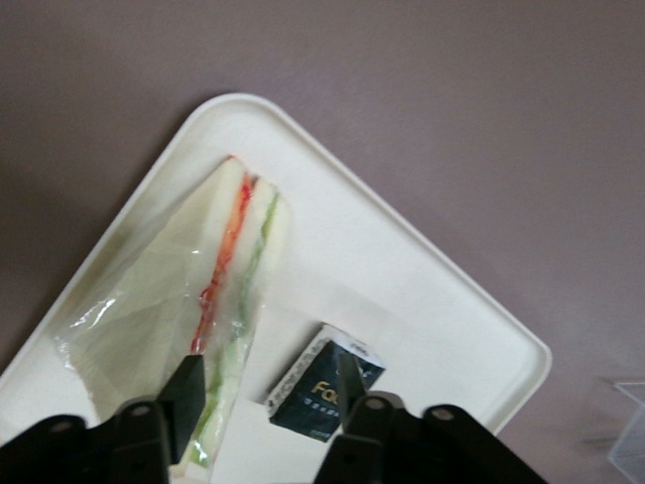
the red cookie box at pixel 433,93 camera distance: red cookie box not visible
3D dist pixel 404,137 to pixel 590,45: 15.1 cm
